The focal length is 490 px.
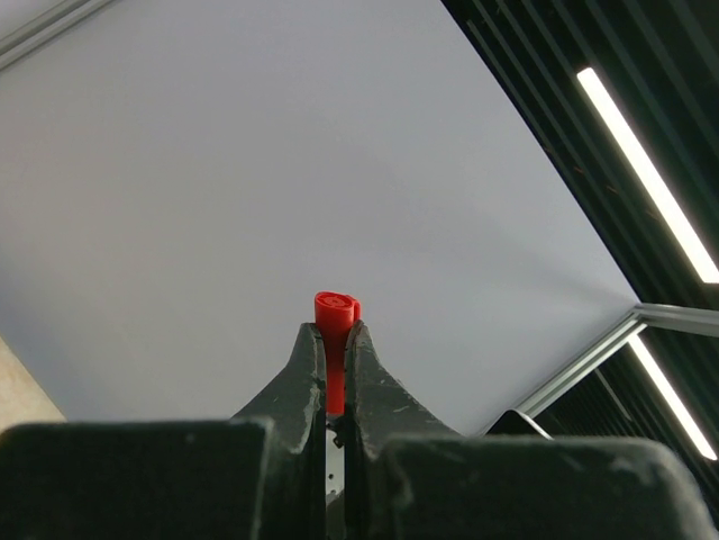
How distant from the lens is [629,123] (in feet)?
7.726

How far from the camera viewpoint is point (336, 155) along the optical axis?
0.864 metres

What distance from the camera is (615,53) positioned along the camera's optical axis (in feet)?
7.415

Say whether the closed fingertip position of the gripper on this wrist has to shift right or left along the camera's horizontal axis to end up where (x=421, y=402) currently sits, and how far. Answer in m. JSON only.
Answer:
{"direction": "right", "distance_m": 0.120}

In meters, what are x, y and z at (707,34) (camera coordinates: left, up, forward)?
(-1.311, 0.889, 1.875)

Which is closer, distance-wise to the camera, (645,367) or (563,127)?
(563,127)

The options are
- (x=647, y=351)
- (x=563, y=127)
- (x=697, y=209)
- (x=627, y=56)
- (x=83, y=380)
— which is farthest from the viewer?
(x=647, y=351)

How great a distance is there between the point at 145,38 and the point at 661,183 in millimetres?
2423

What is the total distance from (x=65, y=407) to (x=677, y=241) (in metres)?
2.759

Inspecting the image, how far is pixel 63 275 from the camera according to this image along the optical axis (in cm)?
77.9

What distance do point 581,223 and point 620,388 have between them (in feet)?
10.752

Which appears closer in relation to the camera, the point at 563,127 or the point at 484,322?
the point at 484,322

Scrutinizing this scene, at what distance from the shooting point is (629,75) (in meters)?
2.212

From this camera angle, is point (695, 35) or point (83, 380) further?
point (695, 35)

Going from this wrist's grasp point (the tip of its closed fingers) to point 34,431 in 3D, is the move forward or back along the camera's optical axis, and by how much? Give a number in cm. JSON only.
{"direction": "back", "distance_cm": 11.5}

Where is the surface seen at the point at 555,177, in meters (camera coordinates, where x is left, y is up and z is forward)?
(-0.373, 0.177, 0.942)

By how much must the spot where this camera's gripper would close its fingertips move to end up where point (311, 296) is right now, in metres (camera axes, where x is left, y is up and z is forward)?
(0.079, -0.027, 0.709)

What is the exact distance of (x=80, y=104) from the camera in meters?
0.784

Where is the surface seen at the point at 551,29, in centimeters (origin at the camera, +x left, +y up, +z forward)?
(-94.1, 118.3, 241.9)

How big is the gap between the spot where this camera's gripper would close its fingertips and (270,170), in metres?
0.735

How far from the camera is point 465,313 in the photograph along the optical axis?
91.3 cm

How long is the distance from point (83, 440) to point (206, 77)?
35.18 inches

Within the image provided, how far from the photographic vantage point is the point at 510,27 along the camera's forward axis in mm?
2687

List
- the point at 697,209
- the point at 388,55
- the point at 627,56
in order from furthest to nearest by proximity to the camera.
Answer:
the point at 697,209 → the point at 627,56 → the point at 388,55

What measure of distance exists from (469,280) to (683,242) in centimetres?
211.7

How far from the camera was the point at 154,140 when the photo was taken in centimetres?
80.6
